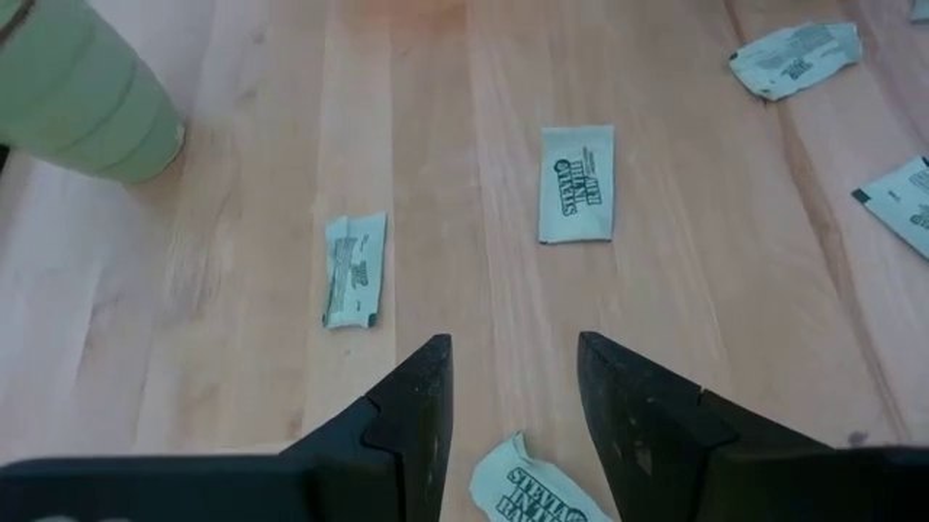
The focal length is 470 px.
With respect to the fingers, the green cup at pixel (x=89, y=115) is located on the left.
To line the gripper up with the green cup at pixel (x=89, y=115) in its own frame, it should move 20.7cm left and 4.7cm up.
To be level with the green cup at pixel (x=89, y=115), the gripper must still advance 15.6cm.
